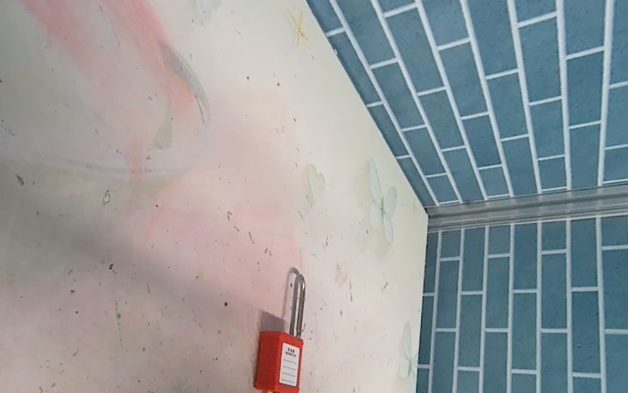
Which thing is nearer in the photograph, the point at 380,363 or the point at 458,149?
the point at 380,363

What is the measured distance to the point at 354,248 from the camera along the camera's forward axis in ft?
1.794

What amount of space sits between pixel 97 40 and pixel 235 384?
23.0 cm

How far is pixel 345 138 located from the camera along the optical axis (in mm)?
555

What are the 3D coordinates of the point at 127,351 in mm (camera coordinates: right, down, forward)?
(-110, 85, 253)

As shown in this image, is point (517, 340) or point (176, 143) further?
point (517, 340)

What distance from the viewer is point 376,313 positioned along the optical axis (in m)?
0.593

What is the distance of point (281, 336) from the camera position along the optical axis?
360mm

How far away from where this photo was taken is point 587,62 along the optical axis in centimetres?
56.9

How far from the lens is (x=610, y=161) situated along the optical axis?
71.6 centimetres

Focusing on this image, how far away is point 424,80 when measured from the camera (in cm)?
62.3

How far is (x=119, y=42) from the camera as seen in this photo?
11.28 inches

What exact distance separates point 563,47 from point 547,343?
1.323ft

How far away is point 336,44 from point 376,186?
167 mm

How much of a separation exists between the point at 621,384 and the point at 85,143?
2.422ft

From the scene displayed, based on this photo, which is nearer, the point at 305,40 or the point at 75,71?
the point at 75,71

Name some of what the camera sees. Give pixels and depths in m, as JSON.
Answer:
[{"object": "red padlock", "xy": [280, 359], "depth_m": 0.352}]

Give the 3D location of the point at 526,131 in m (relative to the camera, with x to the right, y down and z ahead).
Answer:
(0.288, -0.074, 0.678)
